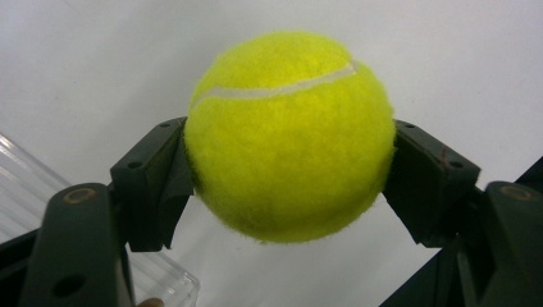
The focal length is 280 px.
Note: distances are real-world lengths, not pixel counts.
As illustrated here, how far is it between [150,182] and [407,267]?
0.662ft

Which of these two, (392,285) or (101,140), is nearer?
(101,140)

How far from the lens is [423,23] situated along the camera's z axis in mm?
170

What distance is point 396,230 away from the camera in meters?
0.20

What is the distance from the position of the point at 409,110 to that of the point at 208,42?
5.22 inches

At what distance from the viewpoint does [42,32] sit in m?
0.15

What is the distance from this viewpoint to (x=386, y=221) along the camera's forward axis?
7.67 inches

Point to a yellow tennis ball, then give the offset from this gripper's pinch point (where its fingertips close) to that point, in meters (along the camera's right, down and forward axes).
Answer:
(290,136), offset (0.000, 0.001, -0.043)

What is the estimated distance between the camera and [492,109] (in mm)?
186

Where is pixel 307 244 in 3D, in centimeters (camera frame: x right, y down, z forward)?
(2.5, 6.3, 19.2)

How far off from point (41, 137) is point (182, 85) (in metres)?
0.09

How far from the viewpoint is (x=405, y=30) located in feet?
0.56

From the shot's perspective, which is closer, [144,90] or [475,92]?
[144,90]

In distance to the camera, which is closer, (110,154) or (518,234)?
(518,234)

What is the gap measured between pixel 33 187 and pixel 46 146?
0.03 meters

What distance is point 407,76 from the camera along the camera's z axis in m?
0.18

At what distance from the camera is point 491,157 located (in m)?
0.19

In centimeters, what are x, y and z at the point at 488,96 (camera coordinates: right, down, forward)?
(14.5, -3.8, 18.4)
